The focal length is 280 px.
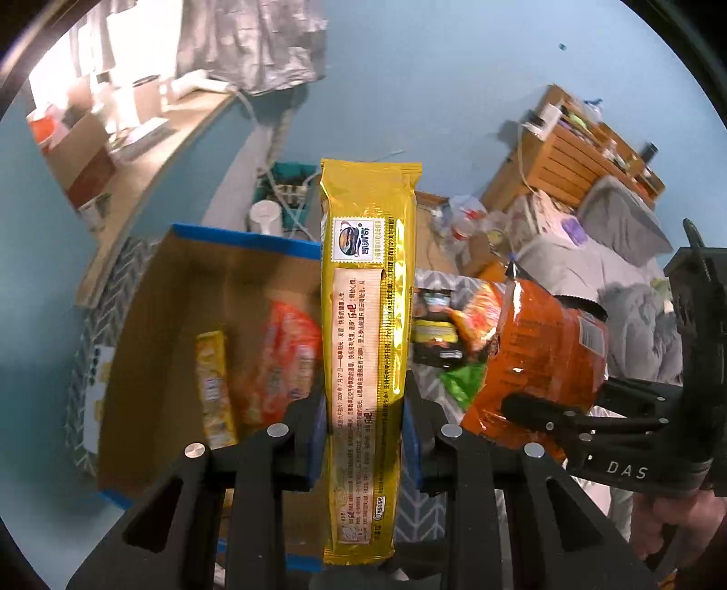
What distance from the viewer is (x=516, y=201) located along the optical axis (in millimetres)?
1116

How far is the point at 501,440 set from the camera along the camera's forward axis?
154 millimetres

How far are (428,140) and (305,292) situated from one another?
1143 mm

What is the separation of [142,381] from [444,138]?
1378 mm

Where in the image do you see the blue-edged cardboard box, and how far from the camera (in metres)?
(150, 317), 0.237 metres

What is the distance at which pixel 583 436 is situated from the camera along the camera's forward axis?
89 millimetres

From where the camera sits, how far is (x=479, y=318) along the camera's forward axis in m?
0.34

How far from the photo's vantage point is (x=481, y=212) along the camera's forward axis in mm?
1188

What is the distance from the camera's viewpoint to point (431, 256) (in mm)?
1325

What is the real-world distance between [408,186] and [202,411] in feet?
0.94

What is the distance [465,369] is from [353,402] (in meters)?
0.27

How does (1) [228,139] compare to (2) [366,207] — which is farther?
(1) [228,139]

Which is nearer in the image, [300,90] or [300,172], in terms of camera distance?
[300,90]

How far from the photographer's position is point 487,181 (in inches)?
50.81

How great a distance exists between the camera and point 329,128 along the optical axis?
3.550ft

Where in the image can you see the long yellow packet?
[365,317]

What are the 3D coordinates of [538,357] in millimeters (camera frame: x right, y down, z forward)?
(112, 33, 148)

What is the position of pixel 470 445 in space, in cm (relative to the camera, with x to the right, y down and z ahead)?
(3.2, 4.1, 6.9)

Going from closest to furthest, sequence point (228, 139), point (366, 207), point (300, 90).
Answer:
point (366, 207), point (228, 139), point (300, 90)
